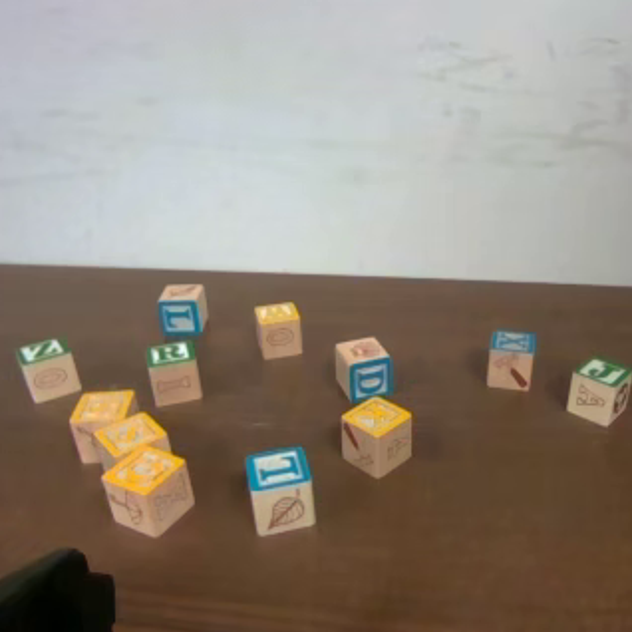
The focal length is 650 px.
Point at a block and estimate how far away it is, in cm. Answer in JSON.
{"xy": [279, 472], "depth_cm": 32.9}
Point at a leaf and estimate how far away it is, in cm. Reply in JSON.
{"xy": [287, 511], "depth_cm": 33.1}
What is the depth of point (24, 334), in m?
0.52
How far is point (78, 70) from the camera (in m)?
0.55
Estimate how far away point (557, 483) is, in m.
0.37
